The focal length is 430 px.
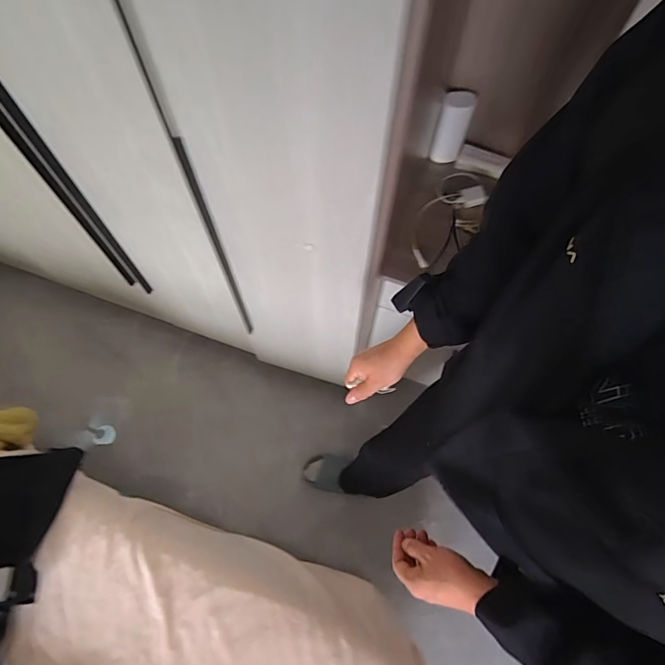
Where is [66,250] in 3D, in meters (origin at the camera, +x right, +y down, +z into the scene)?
(-0.813, -0.252, 1.312)

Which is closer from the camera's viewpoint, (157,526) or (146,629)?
(146,629)

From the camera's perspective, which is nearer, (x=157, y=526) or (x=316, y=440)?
(x=157, y=526)

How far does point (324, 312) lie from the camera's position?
1108 mm

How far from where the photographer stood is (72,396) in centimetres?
161.5

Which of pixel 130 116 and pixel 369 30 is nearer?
pixel 369 30

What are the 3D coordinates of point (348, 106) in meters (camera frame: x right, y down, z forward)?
(0.025, -0.354, 0.672)

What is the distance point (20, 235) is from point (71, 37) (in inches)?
40.18

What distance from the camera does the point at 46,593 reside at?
936mm

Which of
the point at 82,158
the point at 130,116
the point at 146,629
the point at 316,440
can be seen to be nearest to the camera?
the point at 130,116

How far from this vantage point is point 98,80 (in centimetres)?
62.1

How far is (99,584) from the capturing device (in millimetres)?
946

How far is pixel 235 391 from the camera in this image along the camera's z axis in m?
1.661

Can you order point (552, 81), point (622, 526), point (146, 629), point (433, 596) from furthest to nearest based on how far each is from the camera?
point (552, 81) > point (146, 629) > point (433, 596) > point (622, 526)

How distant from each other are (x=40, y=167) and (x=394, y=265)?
0.803 m

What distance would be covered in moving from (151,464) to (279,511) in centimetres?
52.3

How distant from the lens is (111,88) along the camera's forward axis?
62.9 centimetres

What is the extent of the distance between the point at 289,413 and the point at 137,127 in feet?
3.697

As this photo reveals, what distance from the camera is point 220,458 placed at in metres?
1.598

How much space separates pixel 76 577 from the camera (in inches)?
37.52

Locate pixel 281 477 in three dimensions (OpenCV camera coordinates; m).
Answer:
(-0.187, 0.528, 1.561)

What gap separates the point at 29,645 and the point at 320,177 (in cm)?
111.8

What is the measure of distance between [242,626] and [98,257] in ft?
3.420
